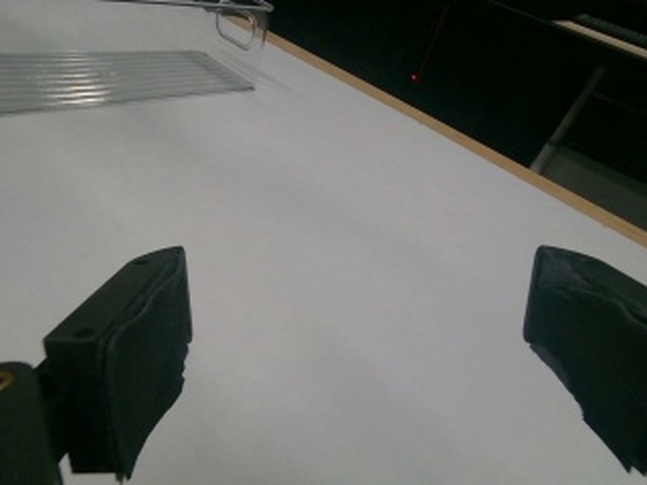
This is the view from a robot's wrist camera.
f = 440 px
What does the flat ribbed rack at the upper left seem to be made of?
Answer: Shiny metal wire
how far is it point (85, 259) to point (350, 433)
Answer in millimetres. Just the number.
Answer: 139
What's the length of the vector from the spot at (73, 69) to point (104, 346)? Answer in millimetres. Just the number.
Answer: 364
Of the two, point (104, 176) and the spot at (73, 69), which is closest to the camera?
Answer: point (104, 176)
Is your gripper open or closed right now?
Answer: Your gripper is open, with a wide gap between its two fingers.
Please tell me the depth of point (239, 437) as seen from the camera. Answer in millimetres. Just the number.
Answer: 156
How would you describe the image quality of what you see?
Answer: Dim and slightly grainy
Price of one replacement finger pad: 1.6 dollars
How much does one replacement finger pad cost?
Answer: 1.6 dollars
